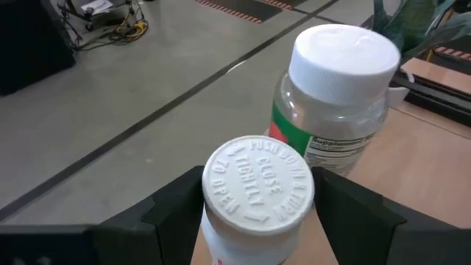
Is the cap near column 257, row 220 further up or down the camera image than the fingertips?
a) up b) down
b
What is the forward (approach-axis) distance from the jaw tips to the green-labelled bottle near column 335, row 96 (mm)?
12 mm
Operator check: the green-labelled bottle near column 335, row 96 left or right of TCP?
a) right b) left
a
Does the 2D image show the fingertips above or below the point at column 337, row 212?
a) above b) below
a
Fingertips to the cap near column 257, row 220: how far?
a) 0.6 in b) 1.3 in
b
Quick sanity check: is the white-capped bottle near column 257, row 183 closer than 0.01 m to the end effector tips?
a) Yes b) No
b
